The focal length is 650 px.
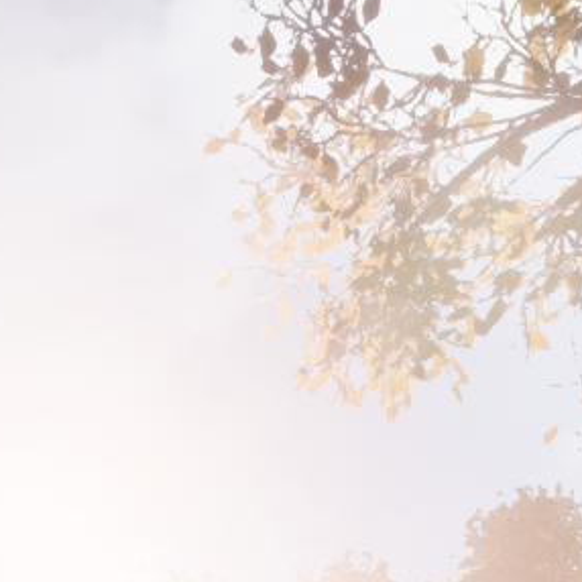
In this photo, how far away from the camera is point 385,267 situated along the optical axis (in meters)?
19.4

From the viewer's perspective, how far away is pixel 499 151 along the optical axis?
792 inches

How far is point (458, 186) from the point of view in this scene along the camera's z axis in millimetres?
21724

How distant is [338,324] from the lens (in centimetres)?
2254

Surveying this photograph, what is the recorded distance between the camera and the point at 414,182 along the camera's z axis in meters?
20.1

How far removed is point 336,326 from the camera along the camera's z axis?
2255cm

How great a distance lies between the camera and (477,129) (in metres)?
19.9

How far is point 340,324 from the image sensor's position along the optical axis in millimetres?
22607

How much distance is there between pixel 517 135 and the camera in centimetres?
1992

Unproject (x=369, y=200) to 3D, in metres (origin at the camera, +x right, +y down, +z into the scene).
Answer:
(2.40, -2.55, 20.34)
